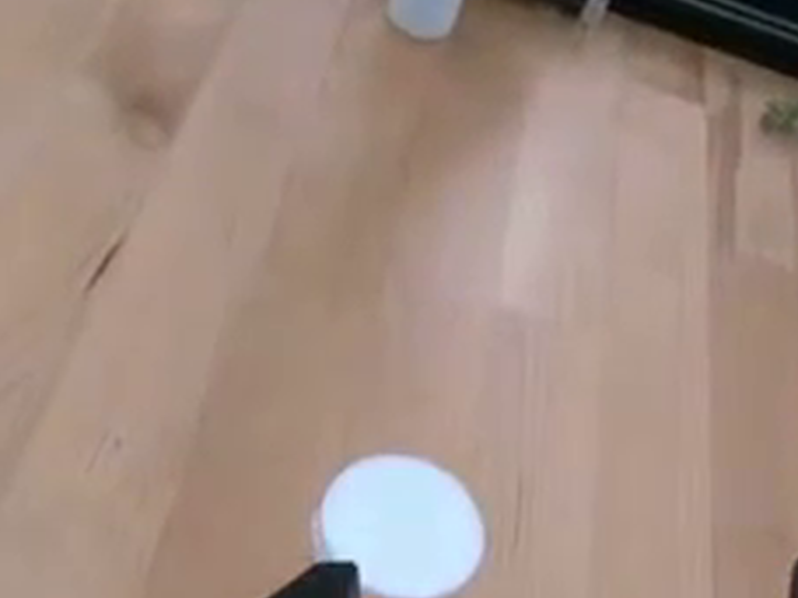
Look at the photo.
(1) Quick check: width of the white cap located at column 397, row 519, in cm? Round it.
Solution: 5
(2) What's the camera's distance to the white cap located at column 397, row 519, in cm? Round it.
Solution: 31
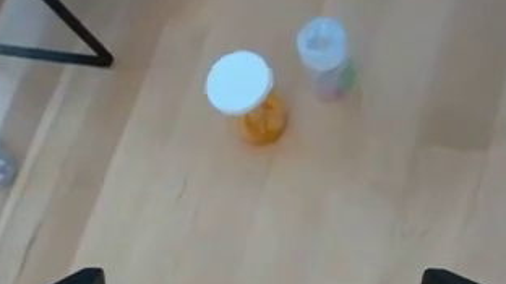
(3) Quick check: width of the orange medicine bottle located at column 237, row 88, in cm? Round it.
Solution: 4
(4) What's the camera's distance to the orange medicine bottle located at column 237, row 88, in cm? Round it.
Solution: 35
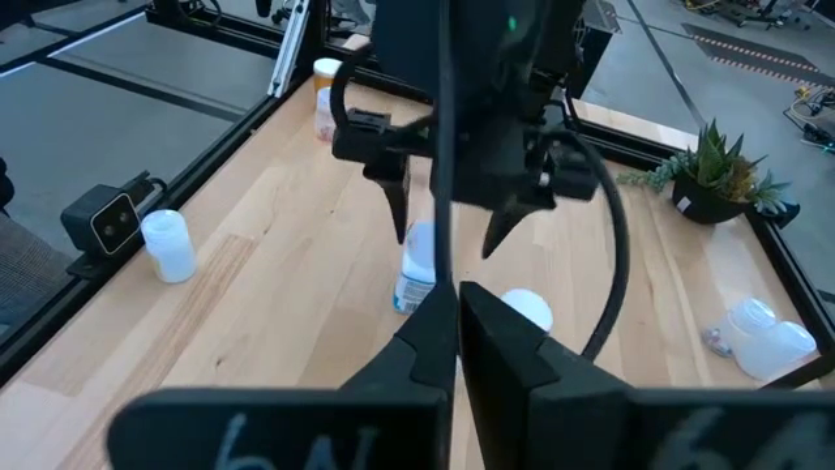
(5) What's the camera's distance to the white cap located at column 535, row 304, in cm? Round it.
Solution: 35
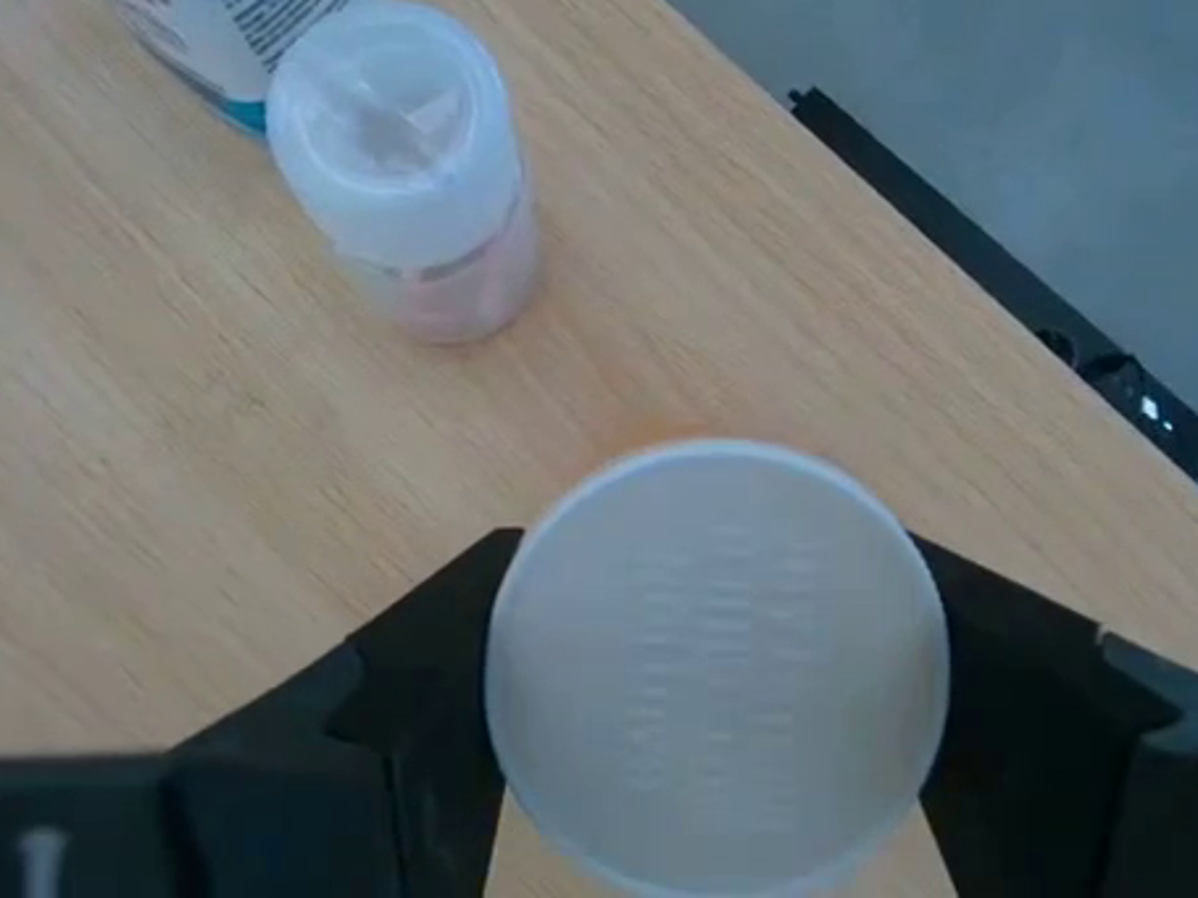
(6) What's the camera's distance to the white bottle located at column 217, row 6, in cm? Round it.
Solution: 13
